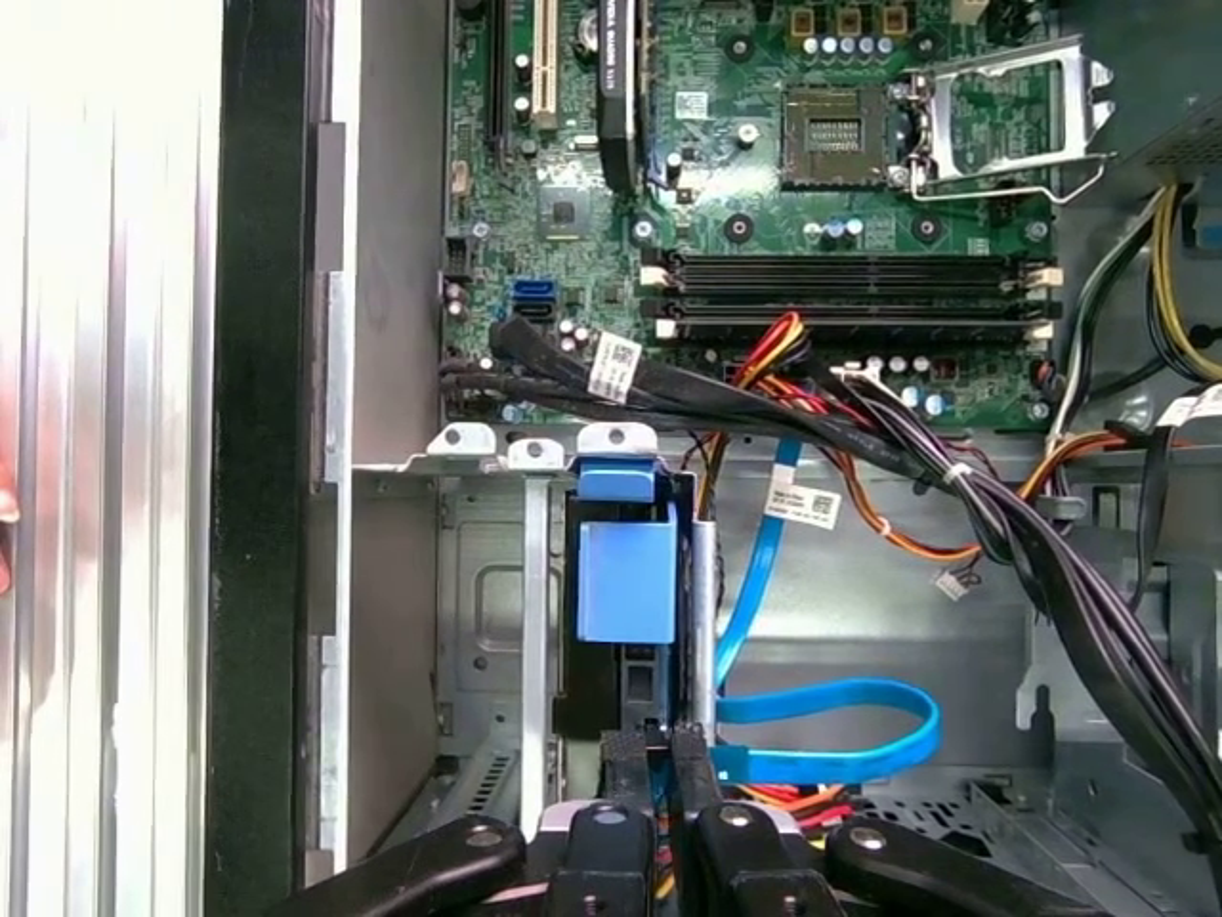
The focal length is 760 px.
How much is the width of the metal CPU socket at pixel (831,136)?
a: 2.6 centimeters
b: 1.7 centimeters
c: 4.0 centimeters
c

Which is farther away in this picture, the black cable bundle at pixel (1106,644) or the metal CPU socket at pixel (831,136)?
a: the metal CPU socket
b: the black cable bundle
a

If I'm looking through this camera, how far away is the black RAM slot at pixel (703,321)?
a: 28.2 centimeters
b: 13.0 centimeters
a

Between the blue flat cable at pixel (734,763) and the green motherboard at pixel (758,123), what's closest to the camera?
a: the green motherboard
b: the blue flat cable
b

